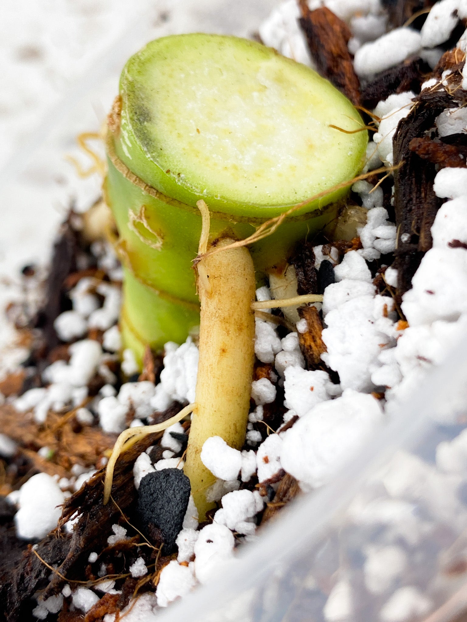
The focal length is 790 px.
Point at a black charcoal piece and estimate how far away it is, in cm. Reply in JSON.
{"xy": [164, 503], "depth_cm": 9.6}
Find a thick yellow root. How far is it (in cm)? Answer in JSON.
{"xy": [221, 360], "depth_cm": 9.8}
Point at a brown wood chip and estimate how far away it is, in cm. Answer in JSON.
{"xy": [415, 187], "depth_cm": 9.4}
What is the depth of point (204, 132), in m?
0.10
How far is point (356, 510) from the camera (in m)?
0.08
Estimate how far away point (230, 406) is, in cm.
9.8
